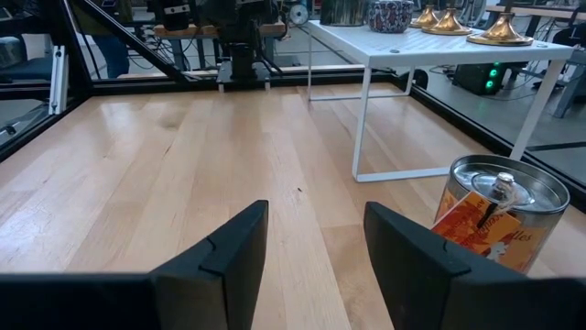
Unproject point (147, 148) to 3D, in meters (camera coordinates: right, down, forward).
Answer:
(-0.217, -0.024, 0.448)

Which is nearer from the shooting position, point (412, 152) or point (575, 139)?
point (412, 152)

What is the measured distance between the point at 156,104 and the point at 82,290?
0.652 m

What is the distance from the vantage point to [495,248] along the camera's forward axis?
20.3 cm

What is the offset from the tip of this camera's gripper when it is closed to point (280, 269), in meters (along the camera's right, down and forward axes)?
(-0.020, 0.073, 0.148)

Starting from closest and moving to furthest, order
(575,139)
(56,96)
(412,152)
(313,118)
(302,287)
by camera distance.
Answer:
(302,287) → (412,152) → (313,118) → (56,96) → (575,139)

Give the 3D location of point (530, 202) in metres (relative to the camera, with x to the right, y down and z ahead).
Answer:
(0.164, 0.026, 0.201)

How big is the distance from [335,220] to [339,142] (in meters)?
0.179

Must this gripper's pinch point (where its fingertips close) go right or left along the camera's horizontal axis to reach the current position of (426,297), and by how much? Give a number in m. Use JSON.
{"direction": "right", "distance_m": 0.020}

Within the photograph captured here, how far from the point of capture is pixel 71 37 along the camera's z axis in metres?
0.612

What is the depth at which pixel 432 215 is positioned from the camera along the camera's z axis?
12.43 inches

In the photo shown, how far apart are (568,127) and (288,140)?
3163 mm

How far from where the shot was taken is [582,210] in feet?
1.047

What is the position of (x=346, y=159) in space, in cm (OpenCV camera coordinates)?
(7.8, -0.7, 41.7)

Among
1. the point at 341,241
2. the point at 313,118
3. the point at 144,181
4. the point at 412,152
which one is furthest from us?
the point at 313,118

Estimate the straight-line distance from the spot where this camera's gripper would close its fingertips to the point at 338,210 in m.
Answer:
0.221

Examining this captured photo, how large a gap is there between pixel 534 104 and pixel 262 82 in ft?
1.652

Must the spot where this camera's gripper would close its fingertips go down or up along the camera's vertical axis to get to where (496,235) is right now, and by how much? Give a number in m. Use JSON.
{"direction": "down", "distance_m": 0.029}

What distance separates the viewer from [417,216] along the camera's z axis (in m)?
0.315

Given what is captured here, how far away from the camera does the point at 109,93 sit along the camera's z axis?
67.2 centimetres

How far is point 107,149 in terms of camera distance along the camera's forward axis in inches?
17.68

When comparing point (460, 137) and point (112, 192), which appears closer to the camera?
point (112, 192)

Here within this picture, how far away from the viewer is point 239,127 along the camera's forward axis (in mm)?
511

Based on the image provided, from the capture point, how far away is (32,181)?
37.6cm

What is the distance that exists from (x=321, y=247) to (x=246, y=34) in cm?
52.4

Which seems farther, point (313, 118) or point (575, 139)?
point (575, 139)

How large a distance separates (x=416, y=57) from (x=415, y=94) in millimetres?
375
